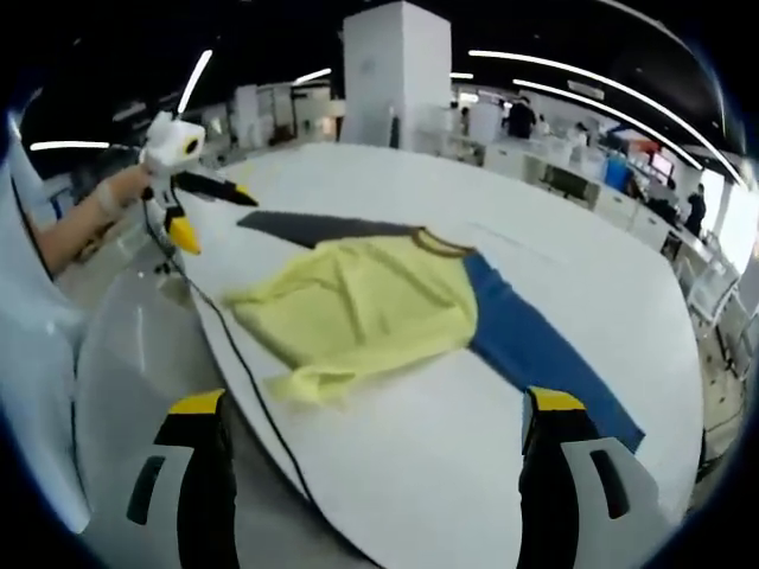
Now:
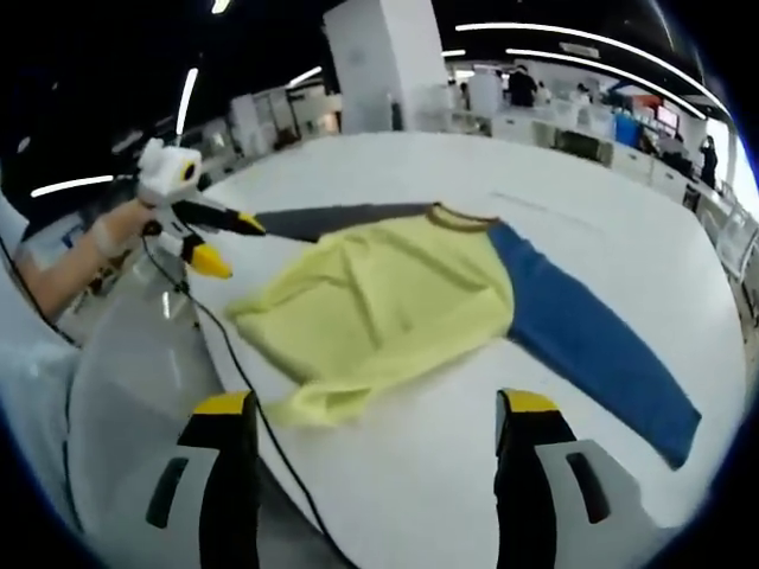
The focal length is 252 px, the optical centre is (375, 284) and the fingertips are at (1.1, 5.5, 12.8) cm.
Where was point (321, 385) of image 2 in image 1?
[315, 367]
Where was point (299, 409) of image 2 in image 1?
[296, 384]
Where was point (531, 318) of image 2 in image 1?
[491, 335]
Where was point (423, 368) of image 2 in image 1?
[398, 363]
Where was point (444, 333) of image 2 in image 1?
[417, 338]
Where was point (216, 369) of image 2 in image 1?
[212, 349]
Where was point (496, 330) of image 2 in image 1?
[459, 341]
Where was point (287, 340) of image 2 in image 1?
[282, 329]
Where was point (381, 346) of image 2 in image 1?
[364, 343]
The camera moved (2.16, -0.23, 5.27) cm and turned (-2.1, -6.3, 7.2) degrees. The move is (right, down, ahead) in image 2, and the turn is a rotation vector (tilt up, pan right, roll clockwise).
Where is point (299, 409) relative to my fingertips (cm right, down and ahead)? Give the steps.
Match in image 1: (296, 384)
Lens distortion: too large to triangulate
Depth by eye ≈ 17.0 cm
Right of the camera ≈ -5.9 cm
Down from the camera ≈ 9.6 cm
From the fingertips = (right, down, depth) - fingertips = (-5.9, 9.6, 17.0) - (1.1, 5.5, 12.8) = (-7.0, 4.1, 4.2) cm
Between the fingers? no
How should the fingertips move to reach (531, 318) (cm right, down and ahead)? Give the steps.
Match in image 1: (491, 335)
Lens distortion: too large to triangulate
Depth by eye ≈ 23.2 cm
Right of the camera ≈ 16.8 cm
Down from the camera ≈ 3.7 cm
From the fingertips = (right, down, depth) - fingertips = (16.8, 3.7, 23.2) - (1.1, 5.5, 12.8) = (15.7, -1.8, 10.4) cm
Between the fingers? no
